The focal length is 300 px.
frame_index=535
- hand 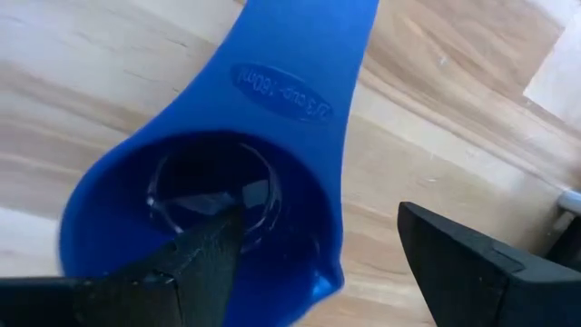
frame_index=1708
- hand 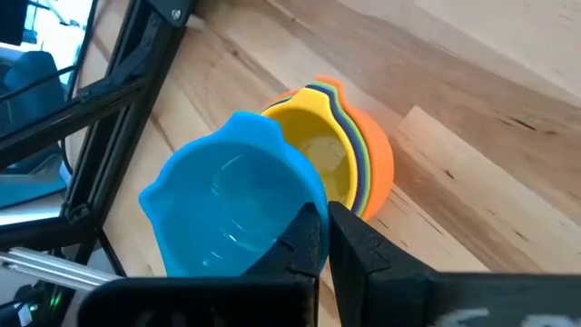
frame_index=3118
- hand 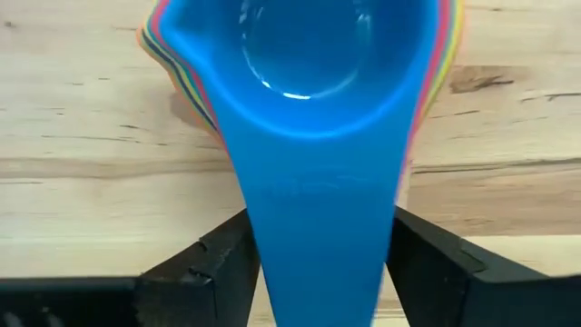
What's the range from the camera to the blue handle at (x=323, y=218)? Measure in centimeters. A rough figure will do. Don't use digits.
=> Eight centimetres.
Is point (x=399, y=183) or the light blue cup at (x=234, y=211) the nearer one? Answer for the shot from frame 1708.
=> The light blue cup at (x=234, y=211).
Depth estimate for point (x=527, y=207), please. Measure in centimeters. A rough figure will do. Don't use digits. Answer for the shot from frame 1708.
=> Fifteen centimetres.
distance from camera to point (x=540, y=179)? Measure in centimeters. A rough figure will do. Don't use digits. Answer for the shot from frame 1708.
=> Fourteen centimetres.
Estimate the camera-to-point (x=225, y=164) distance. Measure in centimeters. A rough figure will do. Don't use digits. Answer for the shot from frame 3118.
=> Fourteen centimetres.
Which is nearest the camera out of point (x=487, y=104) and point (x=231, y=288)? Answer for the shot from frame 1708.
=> Point (x=231, y=288).
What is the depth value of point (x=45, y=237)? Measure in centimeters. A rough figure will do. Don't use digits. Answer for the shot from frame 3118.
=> Fifteen centimetres.
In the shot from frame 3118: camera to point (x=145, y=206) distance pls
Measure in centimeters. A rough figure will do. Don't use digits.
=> Fourteen centimetres.
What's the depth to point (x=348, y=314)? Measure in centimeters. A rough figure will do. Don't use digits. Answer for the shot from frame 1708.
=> Seven centimetres.
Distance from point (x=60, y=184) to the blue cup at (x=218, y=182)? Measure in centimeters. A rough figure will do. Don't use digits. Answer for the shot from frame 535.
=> Six centimetres.
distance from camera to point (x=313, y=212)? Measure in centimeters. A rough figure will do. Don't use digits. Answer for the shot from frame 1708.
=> Ten centimetres.
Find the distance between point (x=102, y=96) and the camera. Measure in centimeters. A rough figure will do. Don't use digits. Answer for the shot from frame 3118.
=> Thirteen centimetres.
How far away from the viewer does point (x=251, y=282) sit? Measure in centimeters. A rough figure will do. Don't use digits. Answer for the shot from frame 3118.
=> Nine centimetres.
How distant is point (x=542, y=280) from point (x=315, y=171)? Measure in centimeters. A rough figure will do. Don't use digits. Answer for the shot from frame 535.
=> Five centimetres.
